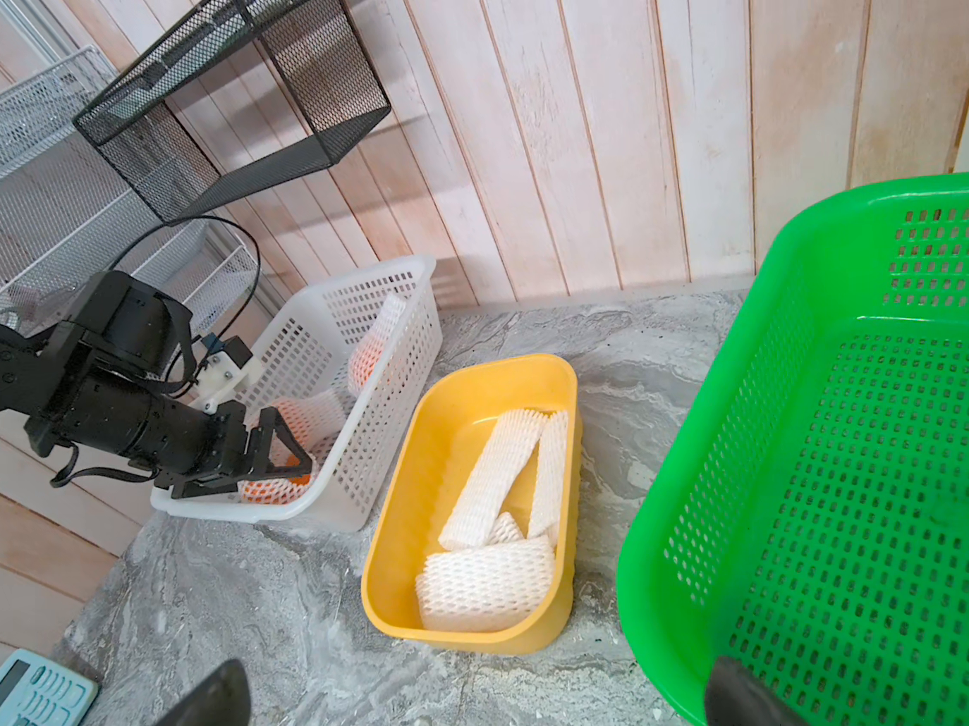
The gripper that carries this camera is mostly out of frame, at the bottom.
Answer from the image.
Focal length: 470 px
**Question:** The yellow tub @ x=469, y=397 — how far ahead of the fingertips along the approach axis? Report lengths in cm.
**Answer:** 38.4 centimeters

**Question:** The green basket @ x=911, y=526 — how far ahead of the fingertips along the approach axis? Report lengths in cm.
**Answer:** 17.1 centimeters

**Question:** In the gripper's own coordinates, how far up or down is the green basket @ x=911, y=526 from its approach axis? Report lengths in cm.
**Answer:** down 9.8 centimeters

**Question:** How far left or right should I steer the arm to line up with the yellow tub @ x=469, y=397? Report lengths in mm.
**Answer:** left 17 millimeters

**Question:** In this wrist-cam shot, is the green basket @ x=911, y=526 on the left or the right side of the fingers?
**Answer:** right

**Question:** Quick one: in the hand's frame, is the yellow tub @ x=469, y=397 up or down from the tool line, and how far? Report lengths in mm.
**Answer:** down 114 millimeters

